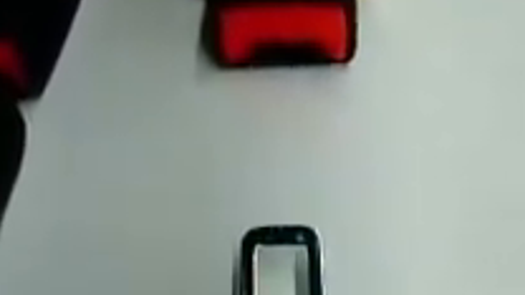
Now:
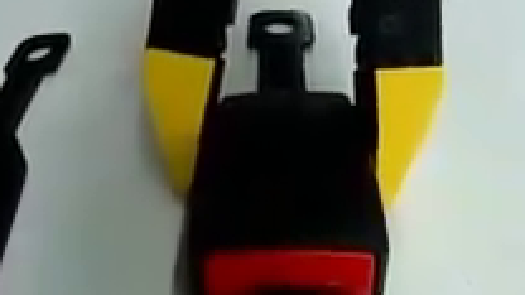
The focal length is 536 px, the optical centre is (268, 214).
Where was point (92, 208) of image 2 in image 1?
[137, 8]
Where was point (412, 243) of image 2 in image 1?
[385, 36]
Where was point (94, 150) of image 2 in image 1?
out of view
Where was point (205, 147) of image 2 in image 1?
out of view
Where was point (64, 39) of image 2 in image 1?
out of view
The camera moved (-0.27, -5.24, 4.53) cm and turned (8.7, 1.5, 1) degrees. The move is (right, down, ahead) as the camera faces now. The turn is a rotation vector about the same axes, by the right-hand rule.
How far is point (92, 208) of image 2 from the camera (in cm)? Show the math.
Same point in image 1: (137, 8)
Lens distortion: too large to triangulate
Depth by eye ≈ 17.8 cm
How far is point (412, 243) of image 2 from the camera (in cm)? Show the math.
Same point in image 1: (385, 36)
Lens distortion: too large to triangulate
Depth by eye ≈ 16.6 cm
